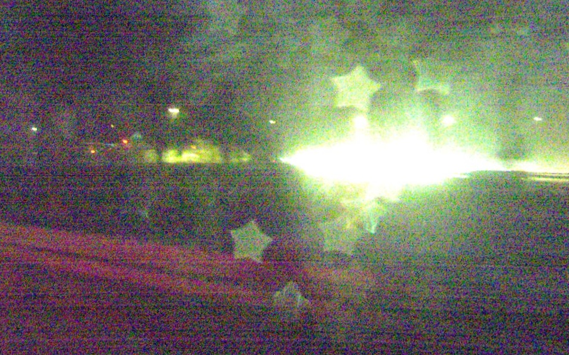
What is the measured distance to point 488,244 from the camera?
390 inches

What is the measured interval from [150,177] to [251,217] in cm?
2071

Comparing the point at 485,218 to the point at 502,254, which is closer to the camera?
the point at 502,254

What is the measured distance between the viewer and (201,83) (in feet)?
74.7

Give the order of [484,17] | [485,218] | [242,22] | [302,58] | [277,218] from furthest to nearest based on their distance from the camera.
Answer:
[302,58] → [242,22] → [484,17] → [485,218] → [277,218]

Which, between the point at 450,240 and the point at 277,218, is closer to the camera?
the point at 450,240

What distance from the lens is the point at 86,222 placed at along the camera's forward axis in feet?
39.5

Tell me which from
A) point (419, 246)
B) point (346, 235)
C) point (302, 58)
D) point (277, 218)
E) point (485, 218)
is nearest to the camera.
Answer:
point (419, 246)

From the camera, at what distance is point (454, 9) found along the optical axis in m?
25.1

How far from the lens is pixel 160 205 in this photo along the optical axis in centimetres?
1666

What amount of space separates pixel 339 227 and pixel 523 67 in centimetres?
2562

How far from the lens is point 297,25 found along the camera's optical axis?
33.3 m

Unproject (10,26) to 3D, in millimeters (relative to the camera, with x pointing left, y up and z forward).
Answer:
(6389, 3434, 12977)

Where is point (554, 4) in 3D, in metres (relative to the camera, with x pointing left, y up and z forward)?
(-12.78, 8.17, 30.89)

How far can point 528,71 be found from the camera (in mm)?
32553

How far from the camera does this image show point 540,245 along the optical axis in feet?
32.2

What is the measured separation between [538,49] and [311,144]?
12527 millimetres

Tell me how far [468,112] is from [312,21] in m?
12.2

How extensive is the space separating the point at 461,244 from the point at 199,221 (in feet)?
17.1

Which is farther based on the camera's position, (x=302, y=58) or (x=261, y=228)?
(x=302, y=58)

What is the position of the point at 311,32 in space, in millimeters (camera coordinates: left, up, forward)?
(-1499, 8237, 35208)

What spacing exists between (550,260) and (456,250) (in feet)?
4.29

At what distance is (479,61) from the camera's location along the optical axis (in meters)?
28.1
